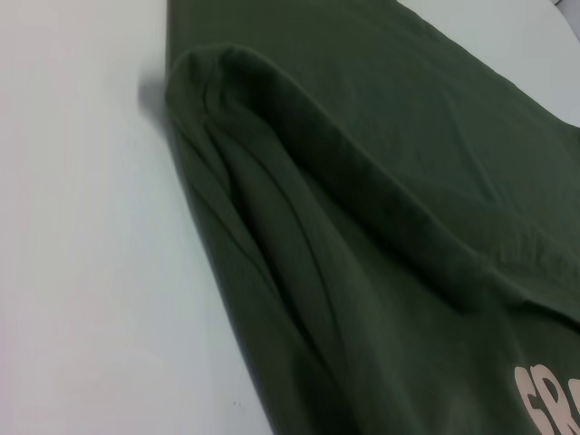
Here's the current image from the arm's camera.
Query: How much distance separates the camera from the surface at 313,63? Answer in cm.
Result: It's roughly 34.3 cm from the lens.
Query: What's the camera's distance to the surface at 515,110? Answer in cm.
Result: Close to 53.7 cm.
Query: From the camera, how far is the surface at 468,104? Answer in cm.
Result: Estimated at 46.6 cm.
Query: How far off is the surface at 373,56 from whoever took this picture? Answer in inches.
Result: Approximately 15.9 in.
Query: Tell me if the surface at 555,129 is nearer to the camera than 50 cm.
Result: No.
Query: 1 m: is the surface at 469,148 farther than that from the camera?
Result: No.
